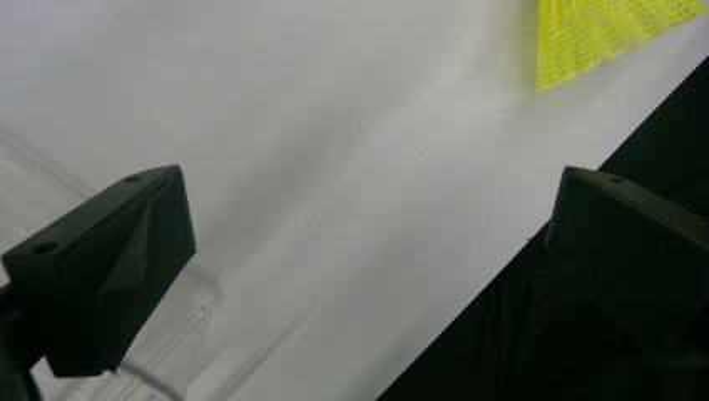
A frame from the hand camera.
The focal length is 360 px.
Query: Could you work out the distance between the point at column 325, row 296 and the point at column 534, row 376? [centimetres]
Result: About 21.6 cm
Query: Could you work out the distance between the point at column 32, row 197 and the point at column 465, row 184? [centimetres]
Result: About 20.5 cm
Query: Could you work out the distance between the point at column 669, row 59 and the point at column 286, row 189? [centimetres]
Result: About 22.9 cm
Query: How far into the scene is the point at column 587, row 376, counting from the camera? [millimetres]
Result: About 303 mm
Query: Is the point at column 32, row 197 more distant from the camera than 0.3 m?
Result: No
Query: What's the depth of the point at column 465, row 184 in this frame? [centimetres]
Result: About 19.9 cm
